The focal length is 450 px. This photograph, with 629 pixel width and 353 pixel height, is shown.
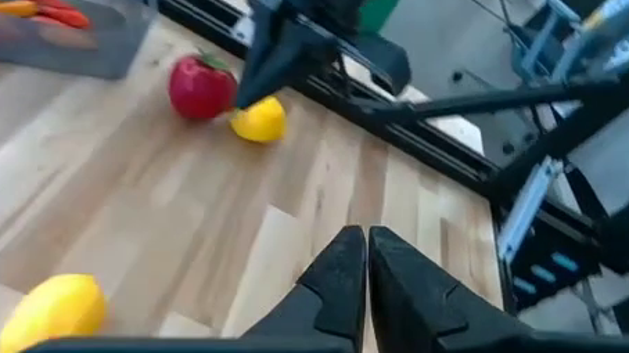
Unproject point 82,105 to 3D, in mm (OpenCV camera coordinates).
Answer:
(-219, -67, 427)

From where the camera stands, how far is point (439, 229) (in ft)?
1.879

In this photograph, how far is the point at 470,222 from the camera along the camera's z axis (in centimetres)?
61.3

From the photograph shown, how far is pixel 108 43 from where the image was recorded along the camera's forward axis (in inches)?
16.77

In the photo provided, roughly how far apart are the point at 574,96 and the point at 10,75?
606 mm

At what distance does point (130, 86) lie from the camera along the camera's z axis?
47.0 cm

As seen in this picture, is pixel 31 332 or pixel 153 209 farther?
pixel 153 209

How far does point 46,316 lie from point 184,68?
0.853ft

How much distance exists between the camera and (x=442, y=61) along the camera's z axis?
2989mm

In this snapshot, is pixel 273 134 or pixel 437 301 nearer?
pixel 437 301

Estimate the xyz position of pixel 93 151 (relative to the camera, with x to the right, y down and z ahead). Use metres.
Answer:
(-0.197, -0.022, 0.404)

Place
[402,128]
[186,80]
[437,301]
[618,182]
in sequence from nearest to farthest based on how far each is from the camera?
[437,301] → [186,80] → [402,128] → [618,182]

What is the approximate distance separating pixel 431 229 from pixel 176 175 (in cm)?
31.7

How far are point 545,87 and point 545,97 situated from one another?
1.2 cm

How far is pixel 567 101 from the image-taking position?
54.1cm

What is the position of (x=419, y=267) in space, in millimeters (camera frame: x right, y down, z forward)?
(19, 16, 80)

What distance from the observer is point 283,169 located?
504mm

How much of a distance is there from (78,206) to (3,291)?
82 mm

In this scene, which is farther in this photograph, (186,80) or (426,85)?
(426,85)

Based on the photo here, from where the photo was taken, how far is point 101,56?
1.425 feet

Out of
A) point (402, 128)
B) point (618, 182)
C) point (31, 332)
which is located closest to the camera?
point (31, 332)

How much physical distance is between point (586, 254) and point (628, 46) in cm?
280.4

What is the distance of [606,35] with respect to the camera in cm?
239.7
